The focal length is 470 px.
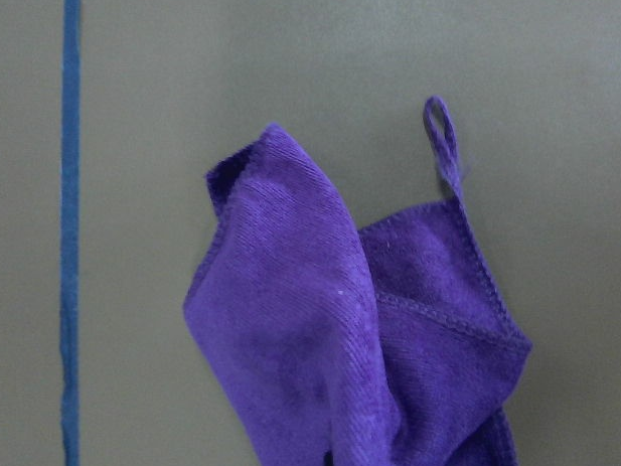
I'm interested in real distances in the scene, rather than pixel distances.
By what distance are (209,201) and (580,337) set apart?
0.183 m

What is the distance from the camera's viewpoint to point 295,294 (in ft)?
0.622

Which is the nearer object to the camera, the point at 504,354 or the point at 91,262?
the point at 504,354

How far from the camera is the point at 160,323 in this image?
0.761ft

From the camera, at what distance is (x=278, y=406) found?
19.8 centimetres

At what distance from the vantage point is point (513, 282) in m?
0.212

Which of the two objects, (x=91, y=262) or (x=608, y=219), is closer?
(x=608, y=219)

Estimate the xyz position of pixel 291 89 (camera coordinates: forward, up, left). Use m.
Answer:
(0.224, 0.070, 0.009)

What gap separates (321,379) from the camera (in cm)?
18.4

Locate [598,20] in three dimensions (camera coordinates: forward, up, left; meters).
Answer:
(0.208, 0.096, -0.130)

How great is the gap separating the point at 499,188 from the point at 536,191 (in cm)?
1.7

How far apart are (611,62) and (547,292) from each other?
10.8cm

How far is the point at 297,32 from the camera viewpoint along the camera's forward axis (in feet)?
0.734

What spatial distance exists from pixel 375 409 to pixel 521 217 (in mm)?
110

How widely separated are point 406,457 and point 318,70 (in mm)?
179

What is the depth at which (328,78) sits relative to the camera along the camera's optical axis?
0.728 ft

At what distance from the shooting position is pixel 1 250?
0.242m

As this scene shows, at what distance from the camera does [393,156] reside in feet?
0.716

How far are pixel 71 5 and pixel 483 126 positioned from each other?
21.4 cm

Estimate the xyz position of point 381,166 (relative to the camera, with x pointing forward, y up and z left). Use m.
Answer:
(0.219, 0.031, -0.034)

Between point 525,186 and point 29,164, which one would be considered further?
point 29,164
